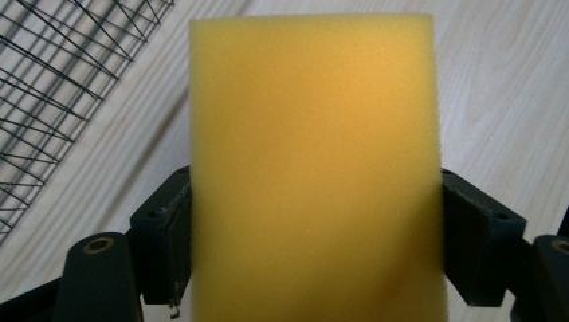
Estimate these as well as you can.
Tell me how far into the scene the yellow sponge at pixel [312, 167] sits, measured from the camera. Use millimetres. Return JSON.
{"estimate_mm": 74}

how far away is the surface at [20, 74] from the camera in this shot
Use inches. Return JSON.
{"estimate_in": 6.2}

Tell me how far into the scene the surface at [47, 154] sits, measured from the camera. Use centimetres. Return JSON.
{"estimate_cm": 15.1}

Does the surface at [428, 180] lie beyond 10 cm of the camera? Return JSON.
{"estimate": false}

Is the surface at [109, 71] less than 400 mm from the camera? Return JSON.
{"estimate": true}

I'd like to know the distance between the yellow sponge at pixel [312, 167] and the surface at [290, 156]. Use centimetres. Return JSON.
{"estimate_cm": 0.6}

